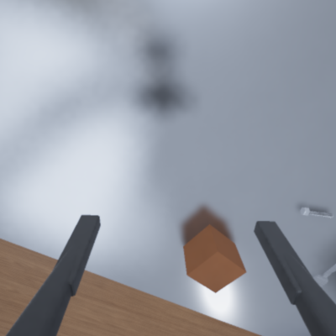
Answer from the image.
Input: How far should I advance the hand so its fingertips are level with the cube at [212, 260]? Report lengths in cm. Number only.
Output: 11.0
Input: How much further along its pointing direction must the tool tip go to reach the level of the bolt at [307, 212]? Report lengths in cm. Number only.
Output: 15.3
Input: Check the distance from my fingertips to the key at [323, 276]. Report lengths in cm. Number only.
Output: 35.5
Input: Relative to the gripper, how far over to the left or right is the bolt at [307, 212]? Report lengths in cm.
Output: right: 17.1
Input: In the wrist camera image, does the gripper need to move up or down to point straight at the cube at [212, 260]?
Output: down
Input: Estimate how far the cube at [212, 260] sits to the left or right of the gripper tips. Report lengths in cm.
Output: right: 5.2
